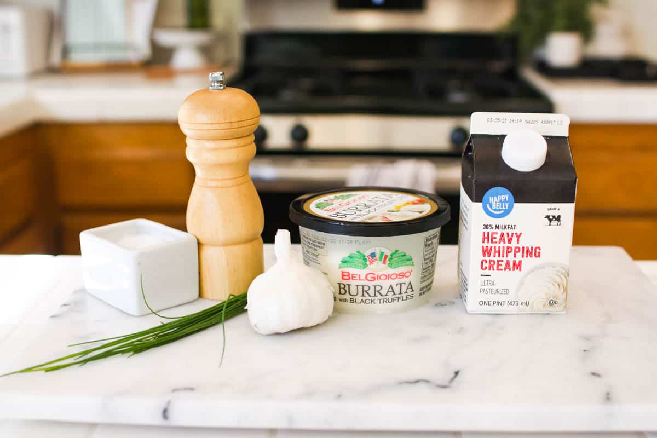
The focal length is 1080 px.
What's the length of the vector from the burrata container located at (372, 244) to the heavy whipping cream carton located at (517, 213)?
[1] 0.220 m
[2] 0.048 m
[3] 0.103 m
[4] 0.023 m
[3] 0.103 m
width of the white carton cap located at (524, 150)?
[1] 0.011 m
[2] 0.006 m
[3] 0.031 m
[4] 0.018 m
[3] 0.031 m
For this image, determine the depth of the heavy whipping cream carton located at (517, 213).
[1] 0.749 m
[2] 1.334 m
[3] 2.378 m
[1] 0.749 m
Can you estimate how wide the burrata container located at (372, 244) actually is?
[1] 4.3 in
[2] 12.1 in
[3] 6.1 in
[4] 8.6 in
[1] 4.3 in
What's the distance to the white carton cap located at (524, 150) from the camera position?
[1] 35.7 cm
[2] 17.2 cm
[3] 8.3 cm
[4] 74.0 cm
[4] 74.0 cm
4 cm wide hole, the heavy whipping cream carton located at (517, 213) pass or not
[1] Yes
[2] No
[2] No
